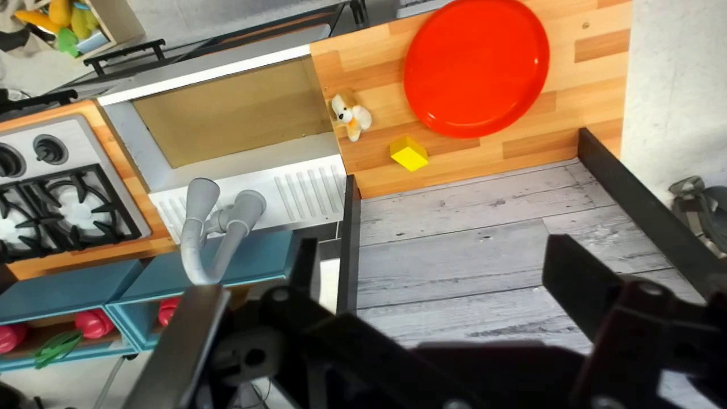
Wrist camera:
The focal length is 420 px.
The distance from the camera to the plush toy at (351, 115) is 53.9 centimeters.
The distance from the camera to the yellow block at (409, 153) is 56.8 centimeters.
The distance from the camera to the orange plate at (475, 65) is 53.1 centimeters.
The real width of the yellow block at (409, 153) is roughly 3.8 centimeters.
